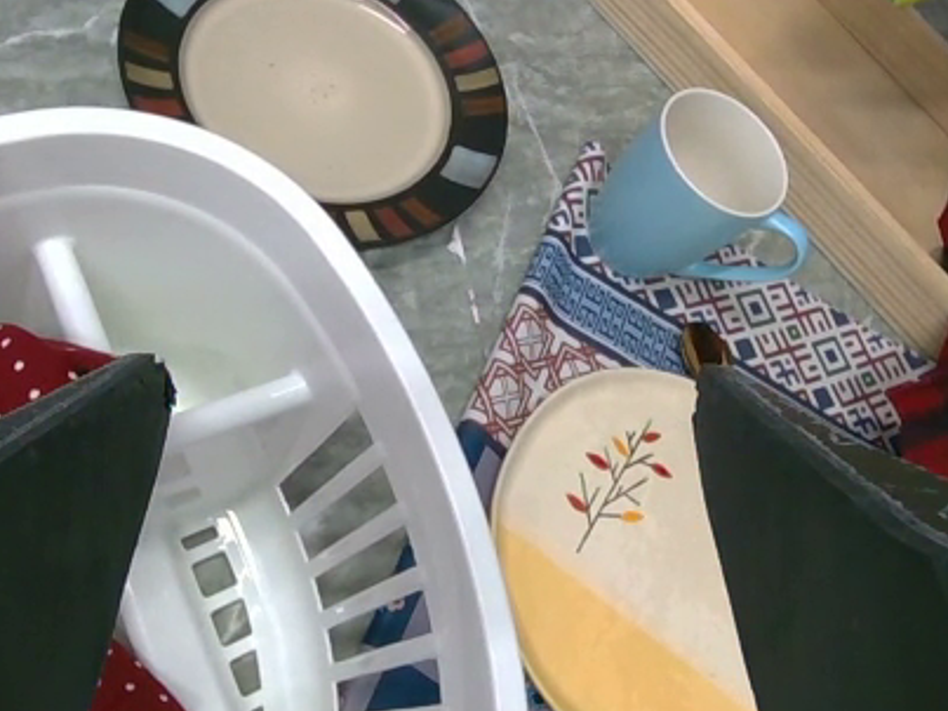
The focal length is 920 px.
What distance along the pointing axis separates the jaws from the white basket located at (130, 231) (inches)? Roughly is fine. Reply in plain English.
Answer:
The white basket located at (130, 231) lies ahead of the gripper tips, along the gripper axis, by 6 inches.
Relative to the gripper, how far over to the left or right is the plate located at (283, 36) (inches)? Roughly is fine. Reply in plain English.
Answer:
The off-center distance of the plate located at (283, 36) from the gripper centerline is 4 inches to the left.
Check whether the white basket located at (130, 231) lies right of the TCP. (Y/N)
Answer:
N
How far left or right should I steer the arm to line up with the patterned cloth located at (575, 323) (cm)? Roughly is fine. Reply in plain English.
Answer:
The side-to-side move that centers the gripper on the patterned cloth located at (575, 323) is 7 centimetres to the right.
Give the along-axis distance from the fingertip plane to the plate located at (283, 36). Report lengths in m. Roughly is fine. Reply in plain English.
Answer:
The plate located at (283, 36) lies ahead of the gripper tips, along the gripper axis, by 0.37 metres.
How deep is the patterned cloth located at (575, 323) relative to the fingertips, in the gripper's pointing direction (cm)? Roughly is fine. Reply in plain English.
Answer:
The forward offset of the patterned cloth located at (575, 323) from the gripper's fingertips along the tool axis is 24 centimetres.
